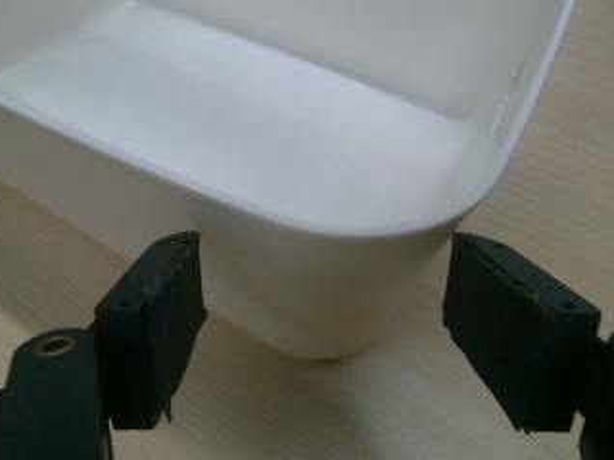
Q: Along the viewing direction, how far away is pixel (286, 407)? Answer in a sentence.
A: I'd say 5.9 inches.
Q: Depth estimate for pixel (386, 91), please. Answer in a sentence.
A: It's roughly 9.8 inches from the lens.
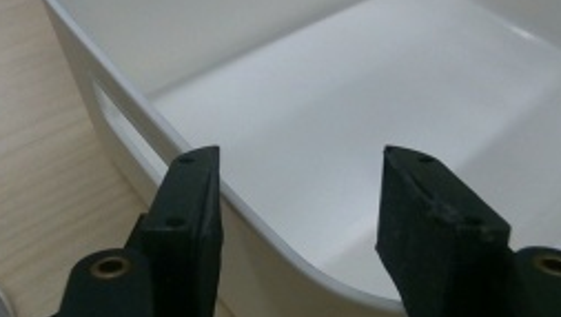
Q: Along the viewing direction, how far away is pixel (156, 12)? Answer in a sentence.
A: I'd say 9.4 inches.
Q: Depth estimate for pixel (187, 87), please. Answer in a sentence.
A: It's roughly 10.4 inches from the lens.
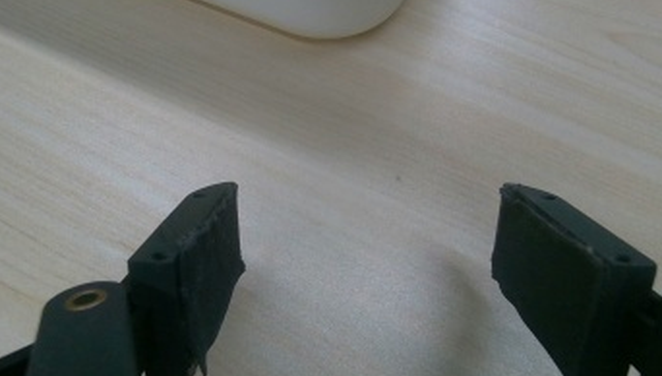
Q: Along the viewing direction, how far away is pixel (177, 355)? Answer in a sentence.
A: I'd say 2.6 inches.
Q: Depth estimate for pixel (529, 8), please. Answer in a sentence.
A: It's roughly 6.7 inches from the lens.
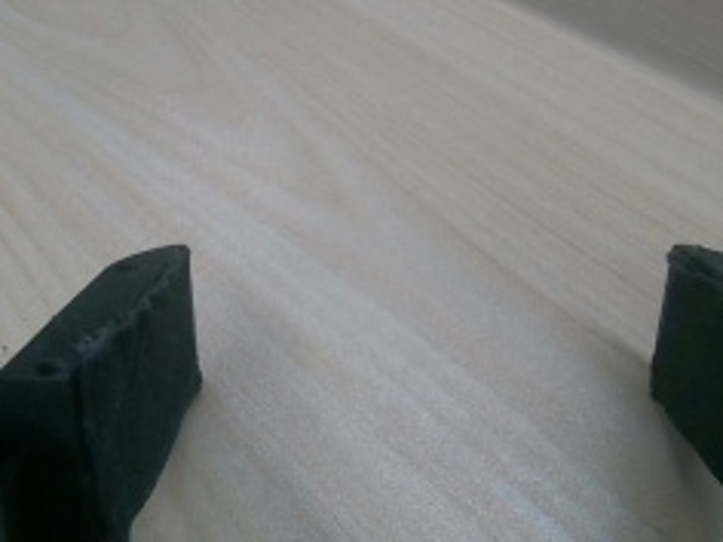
Q: Along the viewing direction, how far away is pixel (601, 280)? Answer in a sentence.
A: I'd say 4.6 inches.
Q: Depth estimate for pixel (179, 87), please. Answer in a sentence.
A: It's roughly 5.9 inches from the lens.
